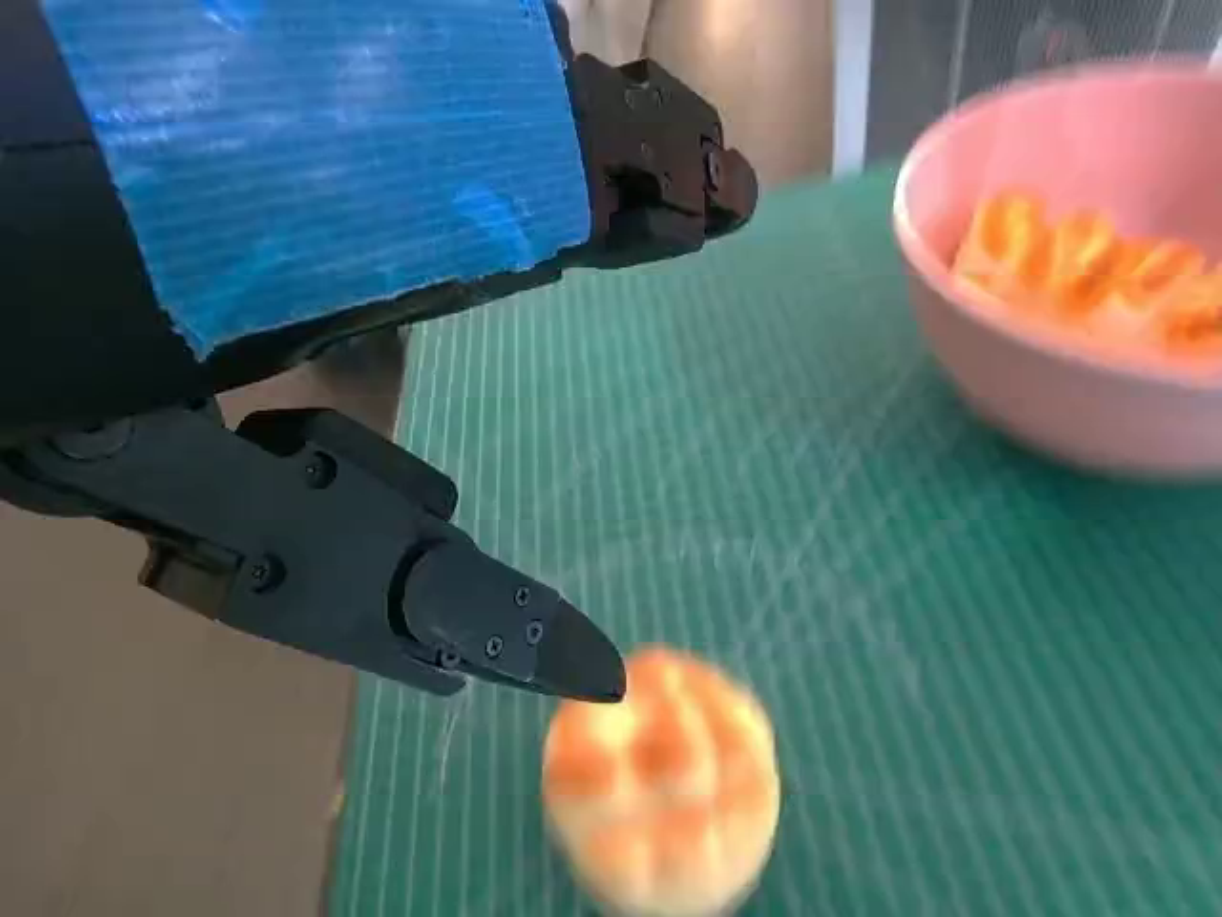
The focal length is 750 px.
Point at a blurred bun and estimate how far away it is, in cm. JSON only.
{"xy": [663, 776], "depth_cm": 20.2}
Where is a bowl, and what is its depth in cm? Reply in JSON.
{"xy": [1068, 390], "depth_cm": 23.4}
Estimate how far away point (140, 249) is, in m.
0.05
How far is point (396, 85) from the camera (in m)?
0.06
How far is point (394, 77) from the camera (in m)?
0.06
